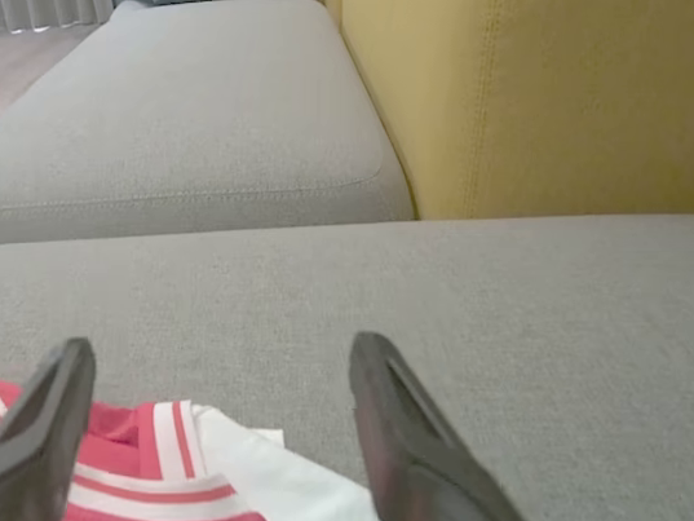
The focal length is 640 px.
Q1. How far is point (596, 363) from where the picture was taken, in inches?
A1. about 13.5 in

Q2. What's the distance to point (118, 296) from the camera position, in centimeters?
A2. about 38.6 cm

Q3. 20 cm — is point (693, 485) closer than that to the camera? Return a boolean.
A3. false

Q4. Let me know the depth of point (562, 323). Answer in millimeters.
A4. about 373 mm

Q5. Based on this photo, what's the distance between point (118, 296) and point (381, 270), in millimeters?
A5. about 170 mm

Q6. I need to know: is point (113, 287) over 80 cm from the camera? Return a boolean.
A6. false

